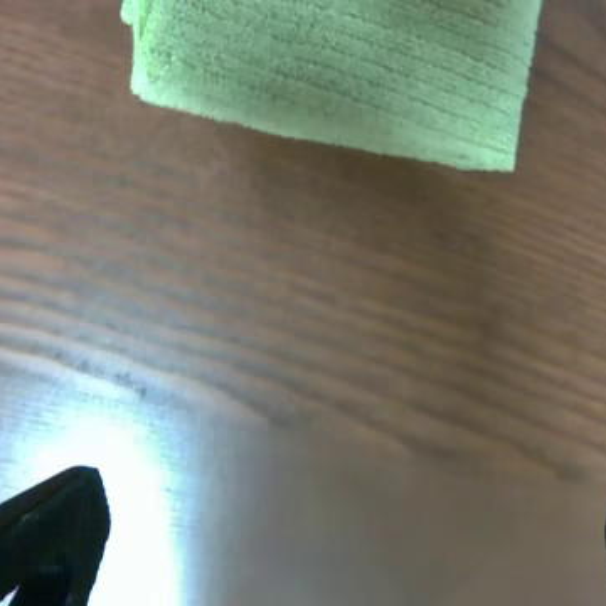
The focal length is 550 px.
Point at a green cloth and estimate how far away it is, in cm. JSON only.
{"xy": [384, 76], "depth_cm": 21.7}
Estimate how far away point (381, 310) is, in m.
0.27
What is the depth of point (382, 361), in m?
0.27
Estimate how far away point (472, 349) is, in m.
0.28
